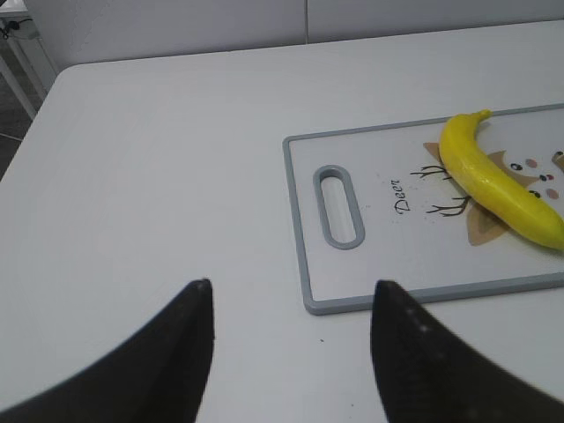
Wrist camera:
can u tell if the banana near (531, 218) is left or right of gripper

Right.

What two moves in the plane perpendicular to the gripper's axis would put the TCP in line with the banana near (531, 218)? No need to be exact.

Shift 21 cm right and 8 cm down.

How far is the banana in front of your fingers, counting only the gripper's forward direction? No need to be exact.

That'd be 25 cm.

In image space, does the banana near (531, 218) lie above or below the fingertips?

In the picture, the banana near (531, 218) is above the fingertips.

